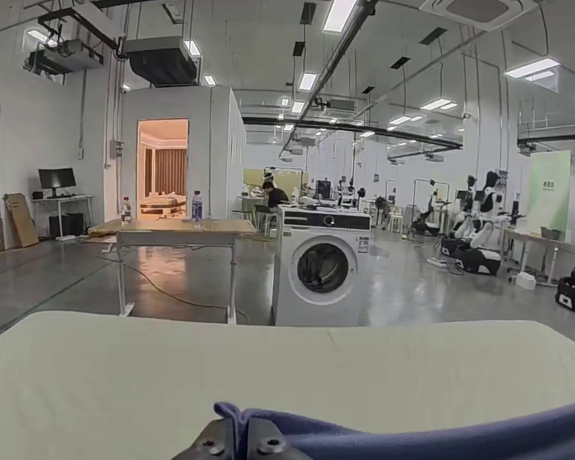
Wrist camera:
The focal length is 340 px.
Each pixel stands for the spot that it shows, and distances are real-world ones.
How far would I have to move to get from the spot at pixel (x=0, y=282) to the spot at pixel (x=483, y=261) in a straight line? Reply in plain English. Approximately 20.9 feet.
The spot at pixel (x=153, y=67) — depth? Reply in plain English. That's 17.8 feet.
Tell me how far into the scene the spot at pixel (x=483, y=261) sits, measured from the camera. Reply in plain English. Close to 15.1 feet.
Give the depth of the spot at pixel (x=319, y=348) relative to the camera. Reply in plain English. 2.9 feet.
Could you estimate how far the spot at pixel (x=136, y=16) is from the camera? Reply in plain English. The depth is 18.9 feet.
The spot at pixel (x=0, y=282) is how far from the camera? Reply in plain English. That's 8.6 feet.
the spot at pixel (x=492, y=90) further than 50 feet from cam no
Could you work out the distance between the spot at pixel (x=136, y=16) and the spot at pixel (x=153, y=67)? Reply in plain English. Just about 5.7 feet.
